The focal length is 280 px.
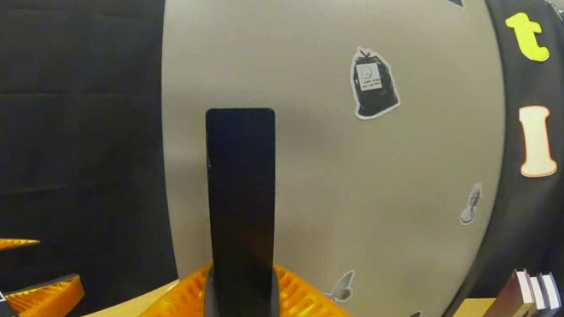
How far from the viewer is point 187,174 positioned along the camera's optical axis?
0.137 m

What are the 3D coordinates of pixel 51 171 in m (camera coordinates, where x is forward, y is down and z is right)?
(0.405, 0.037, -0.460)

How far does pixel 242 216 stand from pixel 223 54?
9.7cm

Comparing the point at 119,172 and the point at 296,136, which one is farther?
the point at 119,172

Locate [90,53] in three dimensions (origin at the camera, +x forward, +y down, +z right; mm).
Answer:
(457, -270, -424)

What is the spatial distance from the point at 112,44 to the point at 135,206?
0.456m

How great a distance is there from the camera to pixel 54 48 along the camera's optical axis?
380 millimetres

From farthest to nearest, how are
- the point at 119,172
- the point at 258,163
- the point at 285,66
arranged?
the point at 119,172 → the point at 285,66 → the point at 258,163

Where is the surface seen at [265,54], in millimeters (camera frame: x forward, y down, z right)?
(142, -66, -8)

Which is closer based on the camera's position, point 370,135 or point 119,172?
point 370,135

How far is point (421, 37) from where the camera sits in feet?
0.496

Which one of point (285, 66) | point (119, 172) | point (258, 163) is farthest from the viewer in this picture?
point (119, 172)

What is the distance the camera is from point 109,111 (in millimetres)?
518

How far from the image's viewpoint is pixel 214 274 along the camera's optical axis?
121mm

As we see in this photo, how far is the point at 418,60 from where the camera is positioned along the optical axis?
6.01 inches

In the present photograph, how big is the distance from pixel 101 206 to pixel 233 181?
1.847 feet

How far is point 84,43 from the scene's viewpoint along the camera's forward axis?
44.0cm

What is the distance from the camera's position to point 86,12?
0.418m

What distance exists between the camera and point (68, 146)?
44.3cm

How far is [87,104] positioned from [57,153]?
142 mm

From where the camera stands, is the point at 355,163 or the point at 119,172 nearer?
the point at 355,163

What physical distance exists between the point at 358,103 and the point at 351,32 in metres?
0.051

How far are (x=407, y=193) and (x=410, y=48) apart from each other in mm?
106
